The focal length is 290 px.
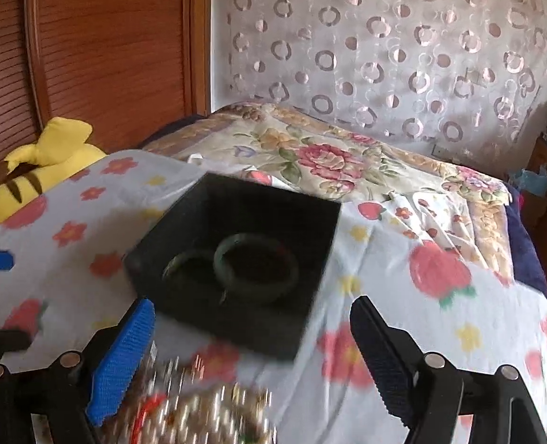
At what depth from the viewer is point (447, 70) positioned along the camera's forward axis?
139.8cm

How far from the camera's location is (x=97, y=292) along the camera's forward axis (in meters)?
0.210

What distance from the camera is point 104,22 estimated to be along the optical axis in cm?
65.3

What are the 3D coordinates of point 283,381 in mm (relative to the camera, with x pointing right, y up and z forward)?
(8, -106, 172)

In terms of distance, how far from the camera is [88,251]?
24.6 cm

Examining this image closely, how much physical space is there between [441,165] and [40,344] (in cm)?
133.9

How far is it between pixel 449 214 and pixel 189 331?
90.1 cm

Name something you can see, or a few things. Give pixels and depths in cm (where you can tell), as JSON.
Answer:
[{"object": "black box", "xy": [278, 331], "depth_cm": 15.6}, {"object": "thinner ring", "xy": [188, 268]}, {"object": "green bangle", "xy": [256, 268]}, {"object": "floral quilt", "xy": [330, 157], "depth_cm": 104.6}, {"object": "circle-patterned curtain", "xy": [386, 34], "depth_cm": 143.8}]

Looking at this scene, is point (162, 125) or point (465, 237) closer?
point (465, 237)

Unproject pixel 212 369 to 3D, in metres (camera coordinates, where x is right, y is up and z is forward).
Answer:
(-0.039, -0.099, 0.175)

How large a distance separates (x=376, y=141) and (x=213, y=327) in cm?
120.3

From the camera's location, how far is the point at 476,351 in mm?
186

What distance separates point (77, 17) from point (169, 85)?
537 millimetres

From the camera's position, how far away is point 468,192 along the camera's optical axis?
935 mm

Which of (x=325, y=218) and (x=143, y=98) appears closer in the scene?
(x=325, y=218)

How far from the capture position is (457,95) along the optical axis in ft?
4.769

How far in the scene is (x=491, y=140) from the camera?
1475mm
